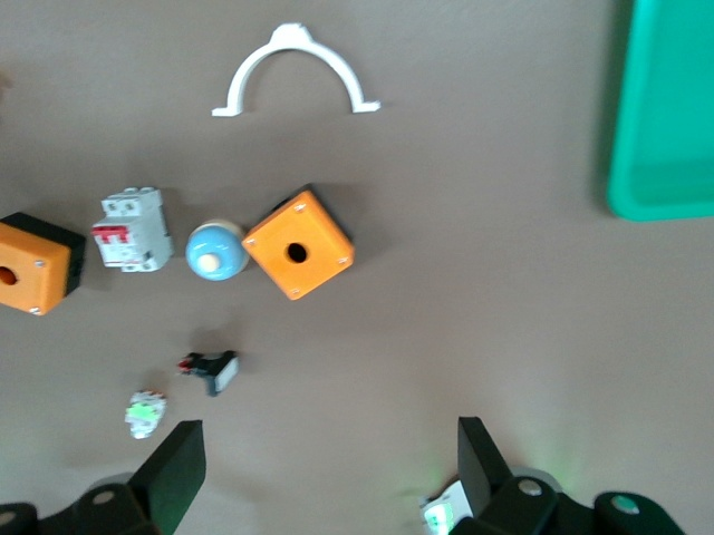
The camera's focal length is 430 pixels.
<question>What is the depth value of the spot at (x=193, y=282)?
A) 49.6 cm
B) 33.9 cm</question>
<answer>A) 49.6 cm</answer>
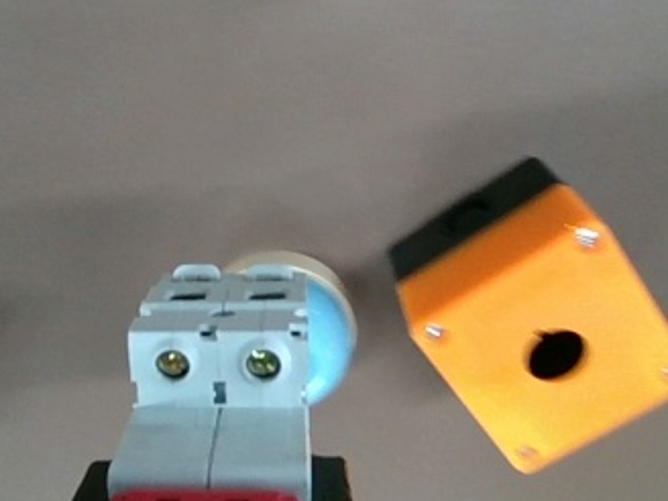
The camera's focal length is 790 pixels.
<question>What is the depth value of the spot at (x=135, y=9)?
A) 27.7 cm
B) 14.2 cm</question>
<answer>A) 27.7 cm</answer>
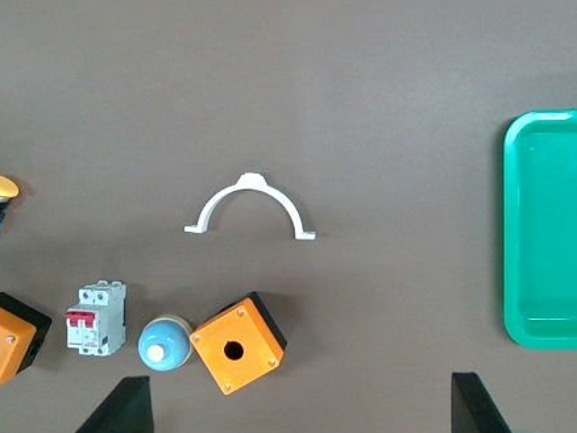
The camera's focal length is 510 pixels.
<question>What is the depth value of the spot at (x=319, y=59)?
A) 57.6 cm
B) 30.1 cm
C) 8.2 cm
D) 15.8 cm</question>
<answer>A) 57.6 cm</answer>
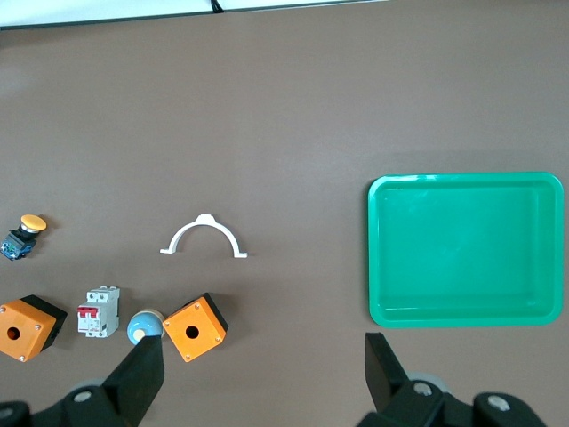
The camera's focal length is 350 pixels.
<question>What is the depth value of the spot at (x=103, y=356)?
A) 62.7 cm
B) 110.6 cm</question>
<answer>A) 62.7 cm</answer>
